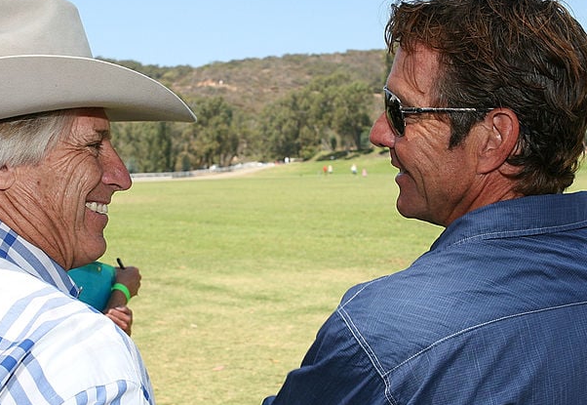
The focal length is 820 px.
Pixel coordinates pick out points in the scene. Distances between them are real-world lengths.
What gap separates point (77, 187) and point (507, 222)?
1.06m

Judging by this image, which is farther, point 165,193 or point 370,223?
point 165,193

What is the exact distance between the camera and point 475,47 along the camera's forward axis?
2.16m

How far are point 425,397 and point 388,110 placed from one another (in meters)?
0.91

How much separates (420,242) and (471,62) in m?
19.0

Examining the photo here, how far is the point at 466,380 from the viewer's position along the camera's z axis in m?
1.81

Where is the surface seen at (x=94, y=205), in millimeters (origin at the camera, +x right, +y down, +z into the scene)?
(-508, 7, 2074)

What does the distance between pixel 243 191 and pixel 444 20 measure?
4847cm

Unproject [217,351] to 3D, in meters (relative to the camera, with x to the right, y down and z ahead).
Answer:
(-0.92, 1.82, 9.89)

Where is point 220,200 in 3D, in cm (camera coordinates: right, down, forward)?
(-364, -9, 4106)

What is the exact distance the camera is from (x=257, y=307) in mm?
12664

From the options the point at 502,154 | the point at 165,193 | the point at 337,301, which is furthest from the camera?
the point at 165,193

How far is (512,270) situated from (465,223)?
0.20 meters

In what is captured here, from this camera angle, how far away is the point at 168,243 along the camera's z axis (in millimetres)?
21718

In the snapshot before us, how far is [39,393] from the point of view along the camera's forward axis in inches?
52.3

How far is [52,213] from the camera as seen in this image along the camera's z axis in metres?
1.89

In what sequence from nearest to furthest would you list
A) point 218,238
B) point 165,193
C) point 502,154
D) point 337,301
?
point 502,154 < point 337,301 < point 218,238 < point 165,193

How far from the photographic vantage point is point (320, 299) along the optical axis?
13.4 metres

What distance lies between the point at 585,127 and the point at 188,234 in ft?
72.2

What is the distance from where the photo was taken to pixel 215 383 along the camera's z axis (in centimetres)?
857

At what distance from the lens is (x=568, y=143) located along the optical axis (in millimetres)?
2231

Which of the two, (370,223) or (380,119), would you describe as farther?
(370,223)

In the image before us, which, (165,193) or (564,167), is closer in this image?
(564,167)
